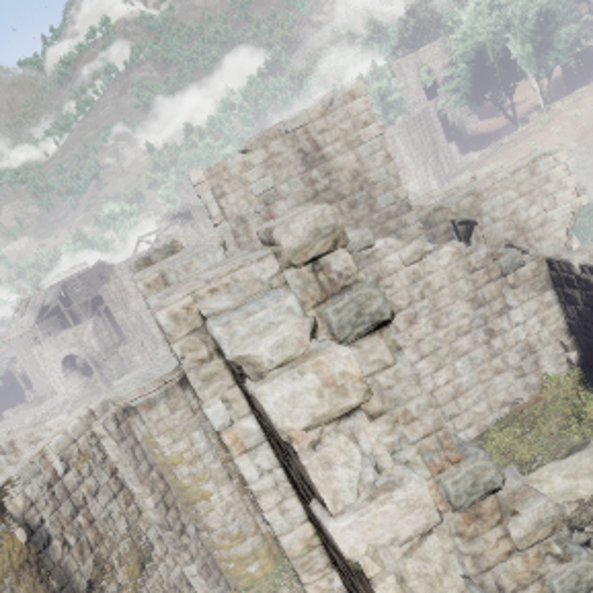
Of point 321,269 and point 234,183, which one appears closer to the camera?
point 321,269

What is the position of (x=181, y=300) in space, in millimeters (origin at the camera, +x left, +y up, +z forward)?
(1106, -70, 6263)

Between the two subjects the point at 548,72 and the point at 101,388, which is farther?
the point at 101,388

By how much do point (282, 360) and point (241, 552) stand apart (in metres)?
13.0

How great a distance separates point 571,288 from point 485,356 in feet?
9.02

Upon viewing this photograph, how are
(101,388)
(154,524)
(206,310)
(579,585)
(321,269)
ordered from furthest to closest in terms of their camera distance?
1. (101,388)
2. (154,524)
3. (579,585)
4. (321,269)
5. (206,310)

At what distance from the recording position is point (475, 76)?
203 ft

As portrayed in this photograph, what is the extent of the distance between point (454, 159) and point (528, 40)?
38.5 ft

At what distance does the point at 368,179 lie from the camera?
21577 mm

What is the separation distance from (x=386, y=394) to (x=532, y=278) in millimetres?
12223

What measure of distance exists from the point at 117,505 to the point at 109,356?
51088 mm

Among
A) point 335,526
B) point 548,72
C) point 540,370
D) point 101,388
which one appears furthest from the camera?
point 101,388

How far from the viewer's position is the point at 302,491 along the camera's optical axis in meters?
5.74

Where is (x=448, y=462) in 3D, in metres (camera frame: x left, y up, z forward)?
(-1.72, -1.93, 7.37)

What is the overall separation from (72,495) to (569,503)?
1050 centimetres

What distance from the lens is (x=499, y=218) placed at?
23.5 metres

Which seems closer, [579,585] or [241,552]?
[579,585]

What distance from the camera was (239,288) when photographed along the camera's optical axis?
20.7ft

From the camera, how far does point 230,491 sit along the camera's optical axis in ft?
53.3

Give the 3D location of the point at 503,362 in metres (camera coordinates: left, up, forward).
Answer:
(-5.58, -1.88, 17.95)

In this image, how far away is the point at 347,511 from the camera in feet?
14.9

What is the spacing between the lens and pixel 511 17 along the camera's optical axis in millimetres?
56539

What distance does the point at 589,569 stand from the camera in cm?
783
